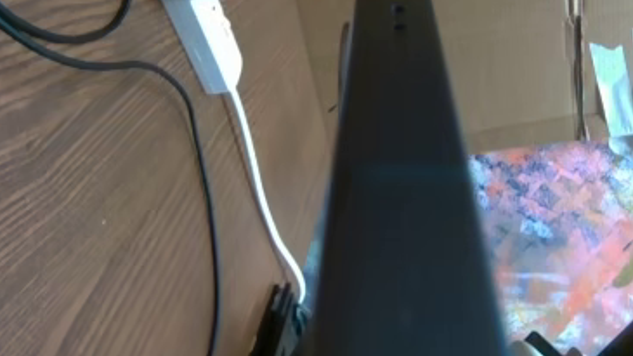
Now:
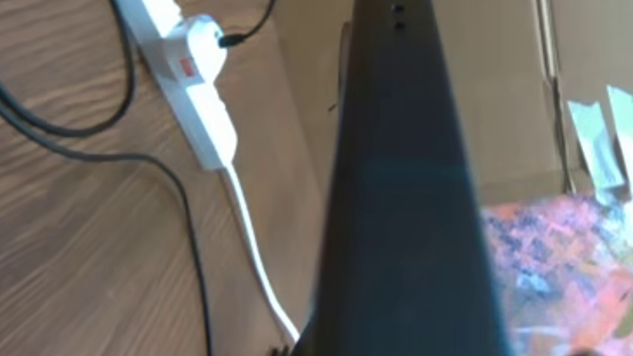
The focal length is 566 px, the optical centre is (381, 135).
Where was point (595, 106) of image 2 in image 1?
[618, 50]
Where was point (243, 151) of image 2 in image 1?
[248, 77]
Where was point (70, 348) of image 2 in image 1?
[59, 279]
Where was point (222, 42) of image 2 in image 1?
out of view
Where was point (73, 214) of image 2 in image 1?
[62, 131]
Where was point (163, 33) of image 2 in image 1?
out of view
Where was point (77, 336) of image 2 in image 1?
[66, 266]
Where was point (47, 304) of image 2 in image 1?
[32, 230]
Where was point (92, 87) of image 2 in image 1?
out of view
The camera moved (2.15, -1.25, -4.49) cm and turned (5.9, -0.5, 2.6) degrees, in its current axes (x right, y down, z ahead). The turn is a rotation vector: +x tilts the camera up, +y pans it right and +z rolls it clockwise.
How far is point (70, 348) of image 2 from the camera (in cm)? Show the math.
Same point in image 1: (59, 279)
Lens distortion: small
With the camera's turn undone = (59, 279) rotated by (-5.9, 0.5, -2.6) degrees = (63, 357)
Disparity in y = 357 - 348 = 9 px, too small to triangulate
Depth ≈ 33.9 cm
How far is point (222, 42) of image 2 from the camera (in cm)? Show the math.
Same point in image 1: out of view, so can't triangulate
Depth ≈ 51.4 cm
